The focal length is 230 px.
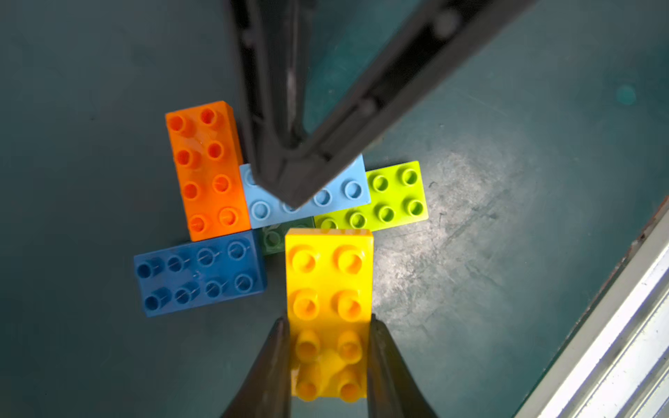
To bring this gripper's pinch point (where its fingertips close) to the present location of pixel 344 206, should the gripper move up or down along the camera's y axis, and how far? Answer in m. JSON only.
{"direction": "up", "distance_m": 0.050}

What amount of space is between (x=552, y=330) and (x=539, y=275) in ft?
0.112

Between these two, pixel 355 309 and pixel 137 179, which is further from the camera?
pixel 137 179

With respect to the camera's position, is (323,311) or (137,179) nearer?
(323,311)

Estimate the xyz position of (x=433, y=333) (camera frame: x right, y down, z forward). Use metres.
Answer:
(0.062, 0.074, 0.143)

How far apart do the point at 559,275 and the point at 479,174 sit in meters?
0.076

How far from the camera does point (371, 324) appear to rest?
0.294 feet

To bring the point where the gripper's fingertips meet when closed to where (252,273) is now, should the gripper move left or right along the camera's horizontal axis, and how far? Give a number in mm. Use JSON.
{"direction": "left", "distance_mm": 41}

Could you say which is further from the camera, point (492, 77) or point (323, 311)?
point (492, 77)

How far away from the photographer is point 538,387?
144 millimetres

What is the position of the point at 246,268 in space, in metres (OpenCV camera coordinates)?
(-0.044, 0.030, 0.120)

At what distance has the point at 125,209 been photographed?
0.451 ft

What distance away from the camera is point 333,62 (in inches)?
5.26

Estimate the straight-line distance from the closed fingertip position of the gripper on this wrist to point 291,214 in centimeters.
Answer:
5.5

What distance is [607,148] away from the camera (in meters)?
0.138

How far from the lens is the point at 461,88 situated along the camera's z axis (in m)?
0.136

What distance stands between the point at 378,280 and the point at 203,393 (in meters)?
0.126

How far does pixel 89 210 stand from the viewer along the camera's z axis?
0.138 meters

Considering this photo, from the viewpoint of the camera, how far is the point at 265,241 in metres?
0.127

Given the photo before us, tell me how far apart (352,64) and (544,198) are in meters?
0.136

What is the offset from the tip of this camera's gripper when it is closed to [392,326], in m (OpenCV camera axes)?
(0.037, 0.019, 0.047)

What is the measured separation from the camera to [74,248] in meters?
0.139

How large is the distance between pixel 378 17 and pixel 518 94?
91 mm

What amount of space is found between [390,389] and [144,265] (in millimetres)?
125

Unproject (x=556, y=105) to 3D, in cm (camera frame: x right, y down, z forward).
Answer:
(13.1, -5.5, 13.7)
